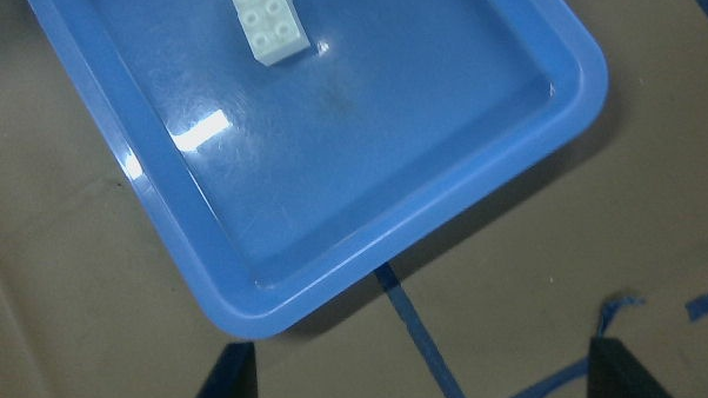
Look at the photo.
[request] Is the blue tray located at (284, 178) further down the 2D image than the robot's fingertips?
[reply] No.
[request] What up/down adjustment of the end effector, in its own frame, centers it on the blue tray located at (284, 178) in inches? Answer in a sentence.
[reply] According to the wrist camera, the blue tray sits relative to the claw's center line at 1.0 in up.
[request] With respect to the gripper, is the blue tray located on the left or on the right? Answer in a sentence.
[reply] Aligning the TCP with the blue tray requires a shift to the left.
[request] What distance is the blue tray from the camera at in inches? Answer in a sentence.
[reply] The estimated depth of the blue tray from the camera is 13.3 in.
